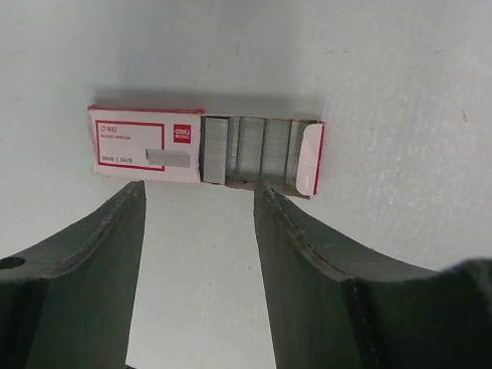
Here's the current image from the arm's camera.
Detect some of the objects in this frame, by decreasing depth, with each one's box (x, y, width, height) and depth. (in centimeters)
white and red box: [88, 106, 116, 77]; 21.1 cm
gray metal block: [202, 117, 27, 67]; 20.5 cm
gray metal block: [237, 118, 28, 64]; 20.5 cm
gray metal block: [226, 117, 14, 66]; 20.5 cm
gray metal block: [261, 119, 30, 66]; 20.2 cm
gray metal block: [285, 121, 22, 66]; 19.9 cm

